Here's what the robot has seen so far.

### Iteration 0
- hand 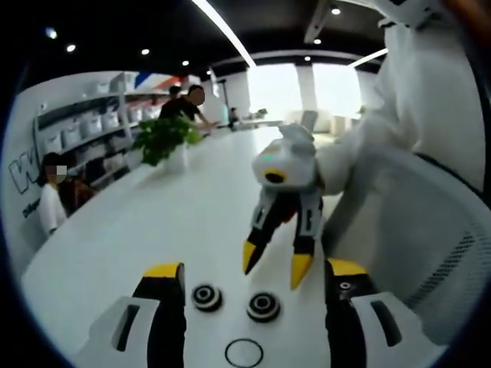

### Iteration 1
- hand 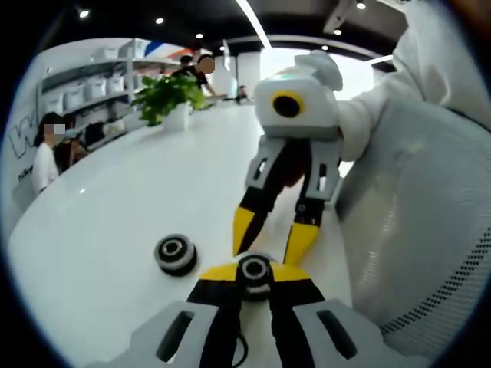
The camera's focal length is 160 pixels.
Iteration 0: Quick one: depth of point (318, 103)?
approx. 416.4 cm
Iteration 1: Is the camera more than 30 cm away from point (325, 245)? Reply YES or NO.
NO
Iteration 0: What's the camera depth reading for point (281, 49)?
approx. 306.2 cm
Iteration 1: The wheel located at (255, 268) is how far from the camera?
approx. 12.1 cm
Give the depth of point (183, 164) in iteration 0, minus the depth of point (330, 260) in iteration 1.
63.6 cm
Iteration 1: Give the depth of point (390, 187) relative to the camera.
approx. 14.1 cm
